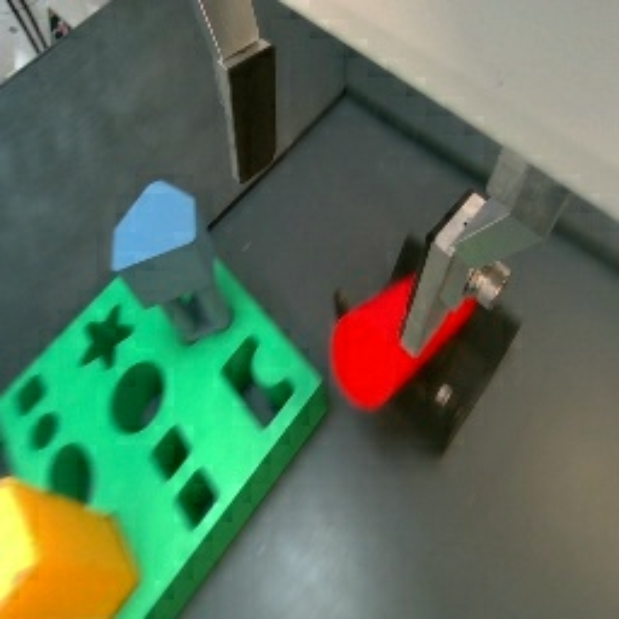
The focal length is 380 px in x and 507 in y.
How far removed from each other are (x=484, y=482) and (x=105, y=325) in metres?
0.37

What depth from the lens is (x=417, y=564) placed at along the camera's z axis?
11.66 inches

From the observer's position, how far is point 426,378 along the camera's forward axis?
347 millimetres

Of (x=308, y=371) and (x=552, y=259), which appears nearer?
(x=308, y=371)

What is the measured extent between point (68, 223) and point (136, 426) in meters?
0.19

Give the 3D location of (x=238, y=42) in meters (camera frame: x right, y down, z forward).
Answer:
(-0.024, -0.076, 0.141)

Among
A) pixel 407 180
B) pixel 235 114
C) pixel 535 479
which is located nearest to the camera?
pixel 235 114

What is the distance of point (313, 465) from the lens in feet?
1.12

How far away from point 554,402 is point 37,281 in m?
0.52

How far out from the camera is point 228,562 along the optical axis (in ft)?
1.05

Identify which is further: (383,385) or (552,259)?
(552,259)

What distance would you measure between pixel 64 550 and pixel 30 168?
31.8 cm

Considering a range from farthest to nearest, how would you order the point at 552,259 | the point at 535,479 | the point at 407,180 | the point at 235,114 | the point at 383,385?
the point at 407,180
the point at 552,259
the point at 535,479
the point at 383,385
the point at 235,114

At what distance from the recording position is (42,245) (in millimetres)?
405

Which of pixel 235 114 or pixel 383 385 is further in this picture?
pixel 383 385

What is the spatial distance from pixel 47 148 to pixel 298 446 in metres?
0.35

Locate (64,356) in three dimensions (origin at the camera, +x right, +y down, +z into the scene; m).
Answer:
(-0.238, 0.033, 0.375)

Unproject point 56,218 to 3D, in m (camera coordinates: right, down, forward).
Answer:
(-0.267, -0.076, 0.409)

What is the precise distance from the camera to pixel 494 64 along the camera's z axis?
0.206 feet

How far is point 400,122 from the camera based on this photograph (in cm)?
48.5

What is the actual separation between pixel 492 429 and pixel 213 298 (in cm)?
25.5

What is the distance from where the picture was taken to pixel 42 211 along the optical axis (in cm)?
40.3

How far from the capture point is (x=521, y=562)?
11.19 inches
